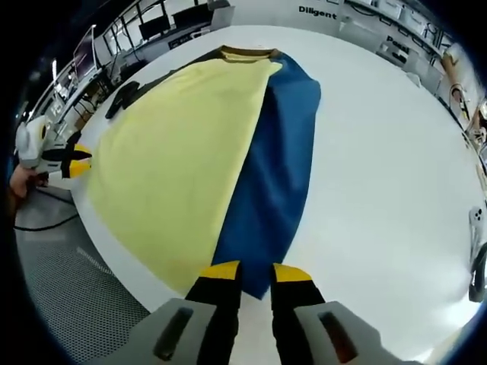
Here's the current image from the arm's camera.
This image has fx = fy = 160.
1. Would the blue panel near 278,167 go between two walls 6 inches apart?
Yes.
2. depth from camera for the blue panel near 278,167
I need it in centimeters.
14.5 centimeters.
